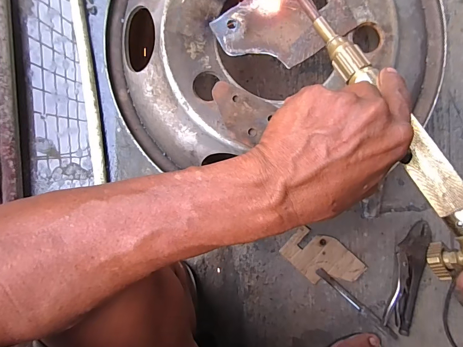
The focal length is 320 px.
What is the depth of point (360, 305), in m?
0.604
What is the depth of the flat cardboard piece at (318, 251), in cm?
60.3
